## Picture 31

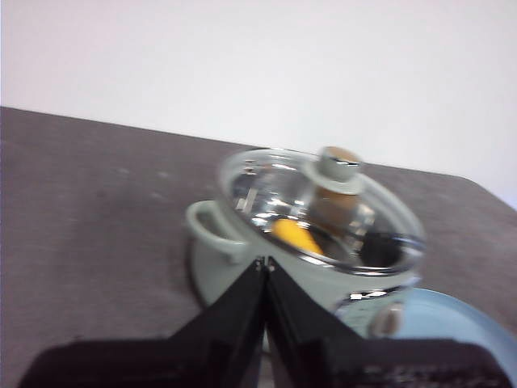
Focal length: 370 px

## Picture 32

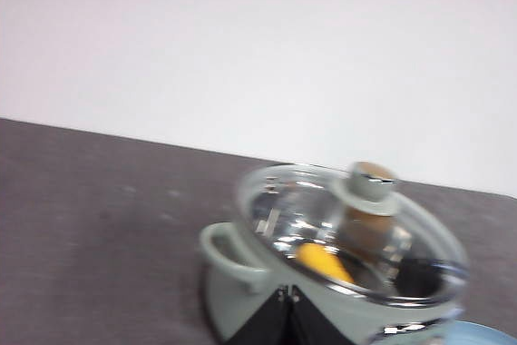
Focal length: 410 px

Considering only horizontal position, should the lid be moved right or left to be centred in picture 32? left
